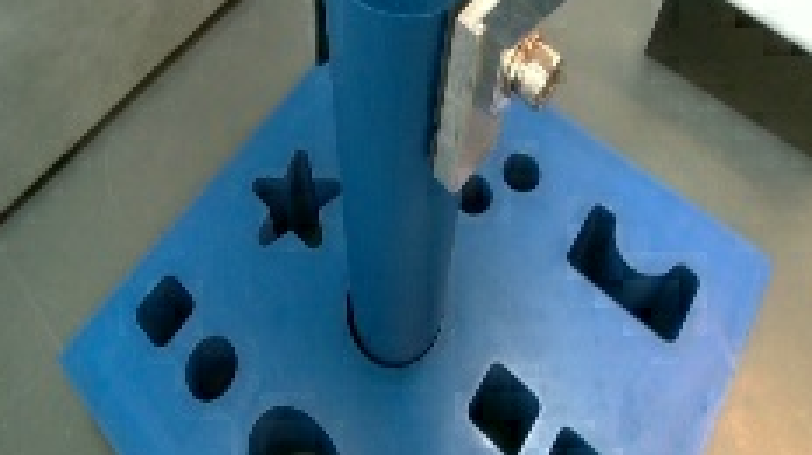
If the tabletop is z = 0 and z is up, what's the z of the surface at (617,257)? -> ~4.5 cm
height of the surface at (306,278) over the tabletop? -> ~4.9 cm
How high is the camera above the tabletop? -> ~26.9 cm
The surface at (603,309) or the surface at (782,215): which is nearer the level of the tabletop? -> The surface at (782,215)
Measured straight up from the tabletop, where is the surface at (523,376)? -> ~4.9 cm
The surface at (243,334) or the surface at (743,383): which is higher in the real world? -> The surface at (243,334)
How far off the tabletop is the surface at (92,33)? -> ~3.3 cm
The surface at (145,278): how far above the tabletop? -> ~4.8 cm
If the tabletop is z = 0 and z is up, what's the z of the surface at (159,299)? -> ~4.2 cm
